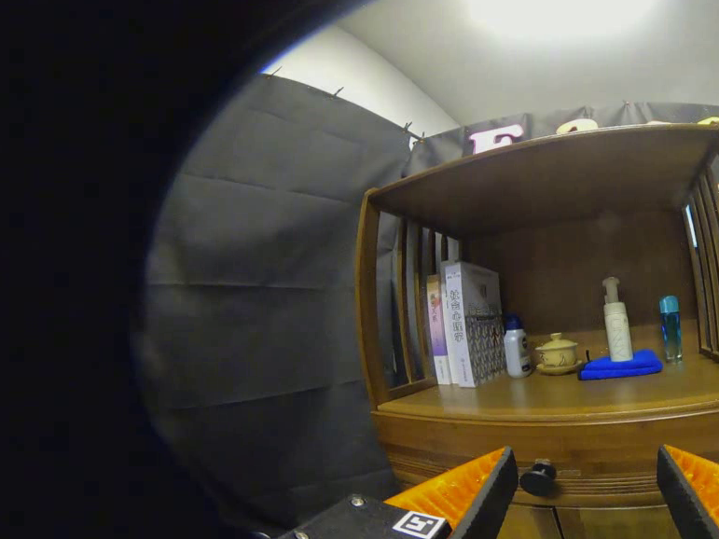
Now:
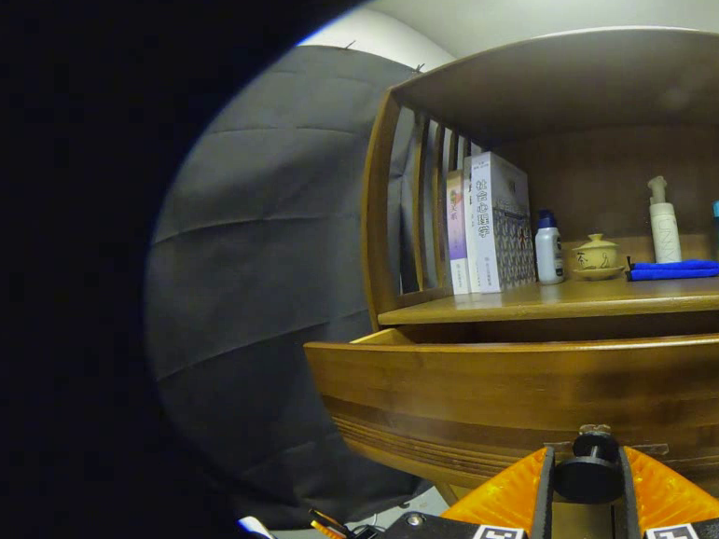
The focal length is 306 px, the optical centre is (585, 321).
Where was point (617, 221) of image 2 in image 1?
[581, 311]
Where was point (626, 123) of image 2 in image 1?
[585, 217]
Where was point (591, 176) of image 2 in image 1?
[555, 271]
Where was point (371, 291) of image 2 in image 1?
[369, 381]
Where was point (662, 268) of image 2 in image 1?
[608, 368]
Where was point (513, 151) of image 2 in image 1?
[487, 246]
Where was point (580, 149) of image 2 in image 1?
[545, 245]
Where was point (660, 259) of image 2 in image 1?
[613, 355]
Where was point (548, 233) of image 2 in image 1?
[515, 335]
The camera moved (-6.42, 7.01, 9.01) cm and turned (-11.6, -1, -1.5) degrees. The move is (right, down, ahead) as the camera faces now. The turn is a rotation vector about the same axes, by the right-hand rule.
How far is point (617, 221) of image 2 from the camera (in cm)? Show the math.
Same point in image 1: (581, 311)
Lens distortion: too large to triangulate
Depth by eye ≈ 57.0 cm
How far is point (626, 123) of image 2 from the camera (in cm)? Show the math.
Same point in image 1: (585, 217)
Lens distortion: too large to triangulate
Depth by eye ≈ 49.8 cm
